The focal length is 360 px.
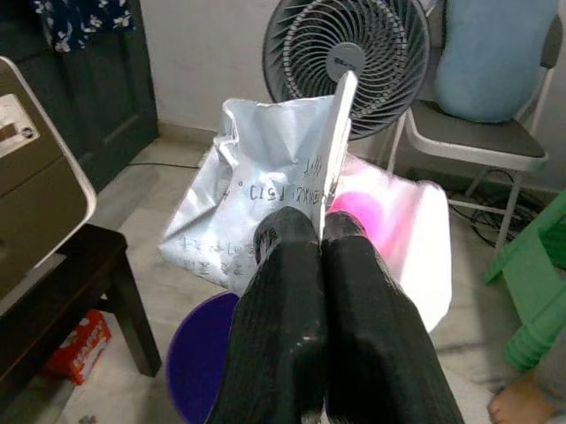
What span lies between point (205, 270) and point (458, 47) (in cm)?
120.6

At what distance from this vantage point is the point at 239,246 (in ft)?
0.427

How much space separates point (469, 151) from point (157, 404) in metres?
0.994

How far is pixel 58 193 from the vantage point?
43.5 centimetres

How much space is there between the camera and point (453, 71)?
1.097 meters

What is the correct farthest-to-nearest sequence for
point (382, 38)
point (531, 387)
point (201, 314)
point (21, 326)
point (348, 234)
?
point (531, 387), point (201, 314), point (382, 38), point (21, 326), point (348, 234)

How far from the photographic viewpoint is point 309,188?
0.373 ft

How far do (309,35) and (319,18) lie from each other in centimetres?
2.8

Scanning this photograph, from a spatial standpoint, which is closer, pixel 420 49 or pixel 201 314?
pixel 420 49

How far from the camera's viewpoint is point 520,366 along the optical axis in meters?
0.886

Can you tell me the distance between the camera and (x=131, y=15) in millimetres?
1118

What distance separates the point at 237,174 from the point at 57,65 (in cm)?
114.2

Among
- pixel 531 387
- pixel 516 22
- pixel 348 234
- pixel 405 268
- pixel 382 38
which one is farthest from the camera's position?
pixel 516 22

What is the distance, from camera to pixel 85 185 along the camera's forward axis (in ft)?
1.561

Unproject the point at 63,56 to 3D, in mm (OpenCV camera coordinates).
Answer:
(-620, -432, 1025)

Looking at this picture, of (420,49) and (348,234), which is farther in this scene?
(420,49)

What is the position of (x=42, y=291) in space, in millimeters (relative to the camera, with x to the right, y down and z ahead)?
(-323, 112, 489)

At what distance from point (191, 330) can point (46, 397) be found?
1.405 feet

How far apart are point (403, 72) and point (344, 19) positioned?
4.92 inches

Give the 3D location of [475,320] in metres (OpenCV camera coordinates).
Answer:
(0.541, 0.311, 1.008)

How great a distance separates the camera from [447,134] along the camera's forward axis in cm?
102.6

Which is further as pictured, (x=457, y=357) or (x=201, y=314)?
(x=457, y=357)

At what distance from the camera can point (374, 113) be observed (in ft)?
1.986
